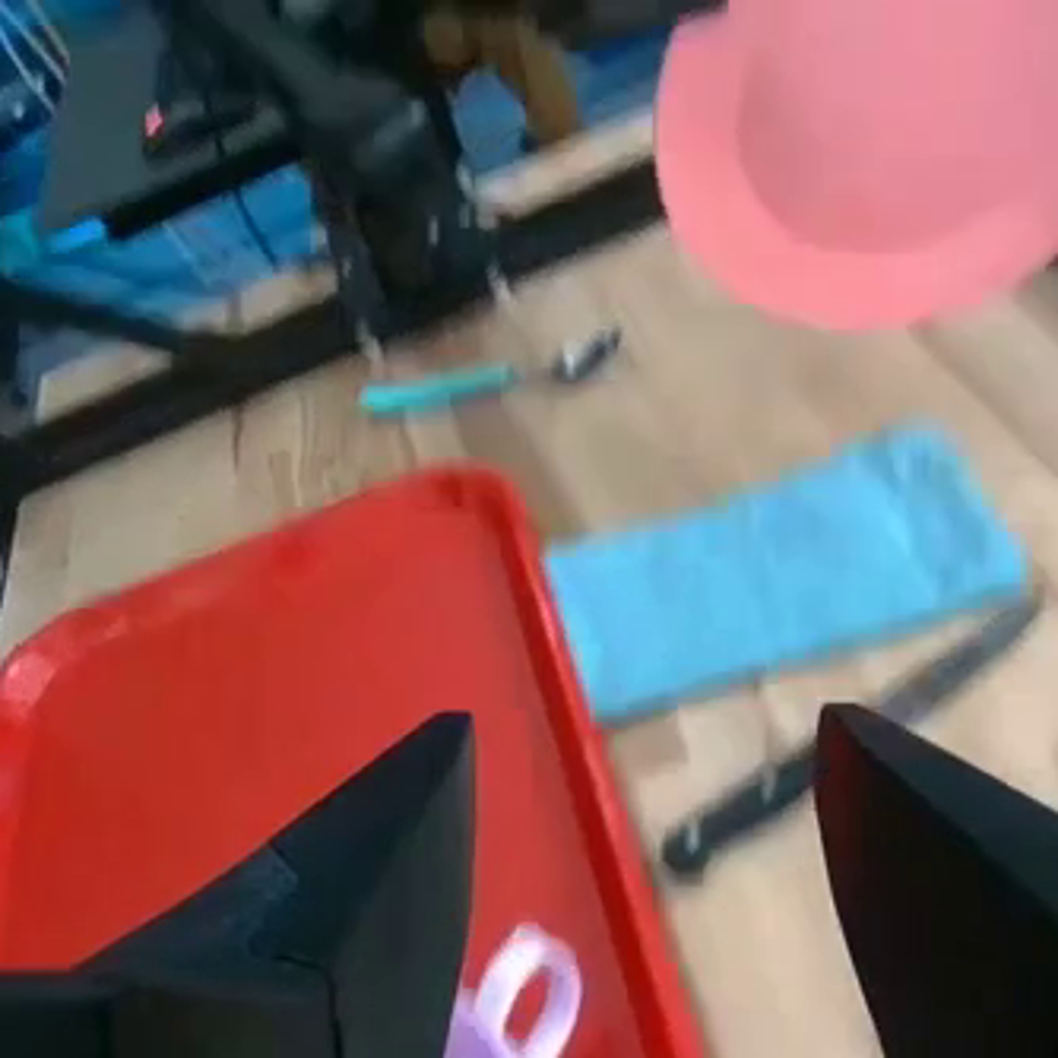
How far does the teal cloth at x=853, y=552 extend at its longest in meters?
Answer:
about 0.215 meters
